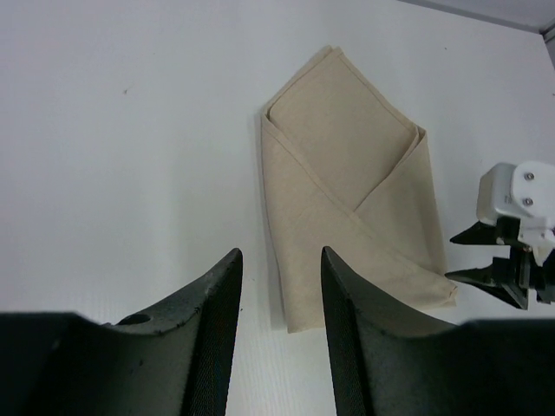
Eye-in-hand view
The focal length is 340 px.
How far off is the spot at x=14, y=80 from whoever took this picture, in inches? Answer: 12.1 in
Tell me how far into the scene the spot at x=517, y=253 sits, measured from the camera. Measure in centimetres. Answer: 27.7 cm
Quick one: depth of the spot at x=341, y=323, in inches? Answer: 3.7 in
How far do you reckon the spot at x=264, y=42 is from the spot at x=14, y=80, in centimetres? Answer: 26.6 cm
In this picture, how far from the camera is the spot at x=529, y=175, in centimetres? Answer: 23.6 cm
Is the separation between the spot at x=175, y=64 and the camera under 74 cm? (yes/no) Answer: yes
